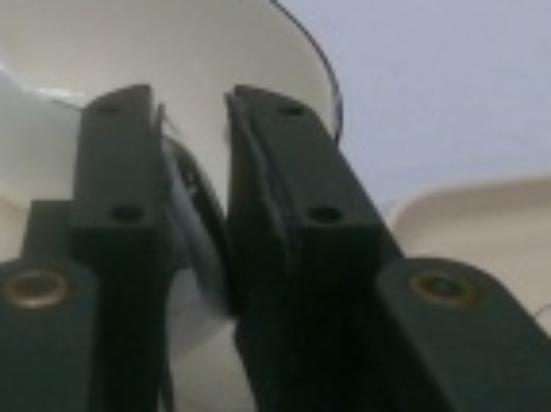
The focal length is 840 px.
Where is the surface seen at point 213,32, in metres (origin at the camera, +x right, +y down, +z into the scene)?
(-0.015, -0.042, 0.200)

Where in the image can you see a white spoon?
(17,113)

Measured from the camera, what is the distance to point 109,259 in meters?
0.077

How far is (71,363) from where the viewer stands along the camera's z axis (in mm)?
61

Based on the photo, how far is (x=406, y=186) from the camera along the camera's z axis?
0.267m

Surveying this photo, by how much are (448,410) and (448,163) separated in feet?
0.732

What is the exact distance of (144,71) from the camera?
8.17 inches

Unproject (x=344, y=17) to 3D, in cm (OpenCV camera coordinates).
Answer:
(2.7, -7.5, 33.6)

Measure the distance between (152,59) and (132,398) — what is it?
0.454 feet

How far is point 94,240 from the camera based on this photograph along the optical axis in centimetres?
7.6

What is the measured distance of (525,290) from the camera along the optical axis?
0.242 m

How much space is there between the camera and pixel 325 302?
8.1 cm

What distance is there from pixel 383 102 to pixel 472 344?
0.768 feet

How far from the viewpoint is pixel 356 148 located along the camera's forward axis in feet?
0.904
